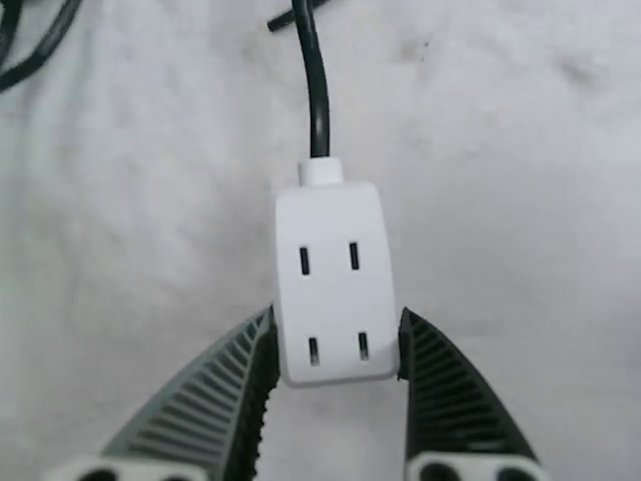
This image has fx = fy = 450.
Operator: Work out which of the outlet socket seen at column 331, row 270 and point column 493, row 322 is closer to the camera. Answer in JSON.
Robot: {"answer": "outlet socket seen at column 331, row 270"}
Operator: Work out which of point column 533, row 79 and point column 144, row 208 is closer to the camera. Answer in JSON.
Robot: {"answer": "point column 533, row 79"}
Operator: Work out which of point column 412, row 412 and point column 109, row 428 is closer to the camera. Answer in JSON.
Robot: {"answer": "point column 412, row 412"}
Operator: Point column 378, row 157 — depth (inches)? Answer in JSON.
Robot: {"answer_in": 6.4}
Operator: From where this photo was taken, how far away is point column 244, row 108 (inches)? Answer in JSON.
Robot: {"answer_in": 6.5}
Operator: From the outlet socket seen at column 331, row 270, how far is point column 493, row 322 (inches)? Answer in JSON.
Robot: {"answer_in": 3.7}
